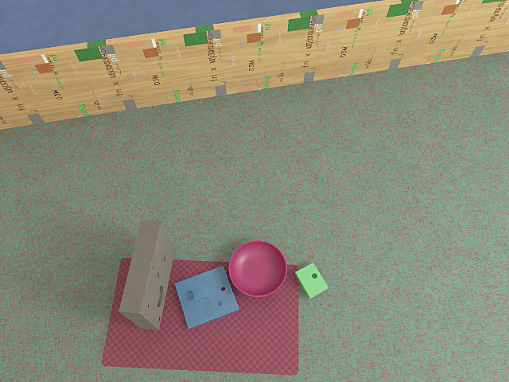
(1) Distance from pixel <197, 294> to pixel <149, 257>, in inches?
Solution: About 7.7 inches.
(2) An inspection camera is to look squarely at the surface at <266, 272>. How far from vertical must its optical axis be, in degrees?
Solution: About 0°.
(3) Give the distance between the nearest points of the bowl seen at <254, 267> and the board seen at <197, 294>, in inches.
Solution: About 0.6 inches.
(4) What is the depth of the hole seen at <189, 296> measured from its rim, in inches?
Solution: About 0.3 inches.
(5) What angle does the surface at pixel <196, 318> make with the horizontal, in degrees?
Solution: About 0°.
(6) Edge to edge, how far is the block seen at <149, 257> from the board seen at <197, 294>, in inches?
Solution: About 0.7 inches.
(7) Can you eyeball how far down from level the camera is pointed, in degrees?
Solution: About 63°.
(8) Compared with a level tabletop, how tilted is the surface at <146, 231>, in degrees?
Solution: About 0°.
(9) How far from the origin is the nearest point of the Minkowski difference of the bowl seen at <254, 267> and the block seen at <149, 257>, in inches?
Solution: About 5.7 inches.
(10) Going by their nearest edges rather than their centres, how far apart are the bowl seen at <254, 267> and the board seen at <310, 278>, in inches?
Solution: About 1.0 inches.
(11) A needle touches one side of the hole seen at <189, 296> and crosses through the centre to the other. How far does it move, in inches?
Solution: About 0.9 inches.
